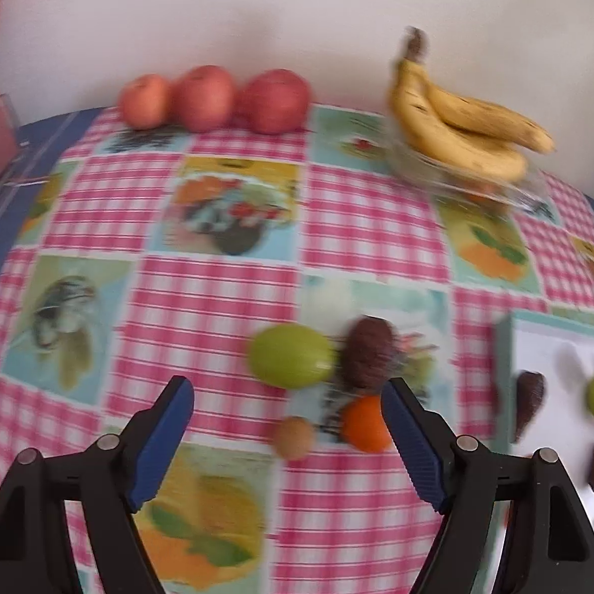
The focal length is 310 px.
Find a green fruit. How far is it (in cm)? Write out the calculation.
Location: (291, 356)
Endpoints: (249, 346), (333, 367)
Span in pixels = sqrt((333 - 249)**2 + (367 - 346)**2) = 87 px
Real span ~ 4.9 cm
Distance from the camera = focal length * real span / span in pixels = 310 * 4.9 / 87 = 17.5 cm
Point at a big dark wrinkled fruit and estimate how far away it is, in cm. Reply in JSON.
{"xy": [531, 381], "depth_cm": 16.1}
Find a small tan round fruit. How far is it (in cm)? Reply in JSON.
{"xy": [294, 436], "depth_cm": 15.8}
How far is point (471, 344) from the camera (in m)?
0.207
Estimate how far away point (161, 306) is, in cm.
20.8
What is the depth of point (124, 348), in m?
0.193
